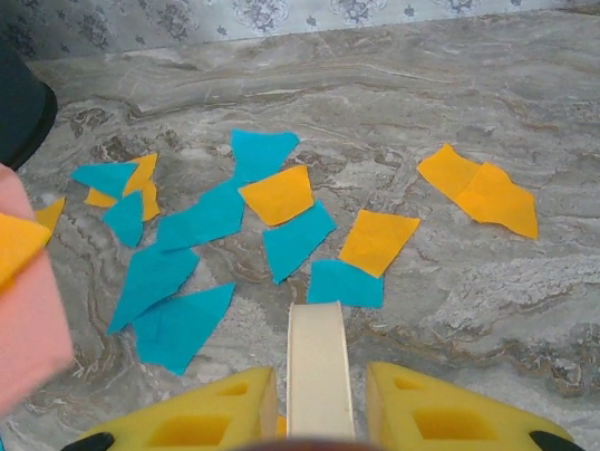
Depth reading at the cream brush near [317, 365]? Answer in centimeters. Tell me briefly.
Close to 8.9 centimetres.
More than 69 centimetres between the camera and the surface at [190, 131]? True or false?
false
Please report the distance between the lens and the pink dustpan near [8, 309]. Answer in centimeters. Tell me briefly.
Somewhere near 19.0 centimetres.
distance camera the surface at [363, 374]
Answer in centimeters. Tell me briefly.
8.1 centimetres.
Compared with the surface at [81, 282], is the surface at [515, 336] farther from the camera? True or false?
false
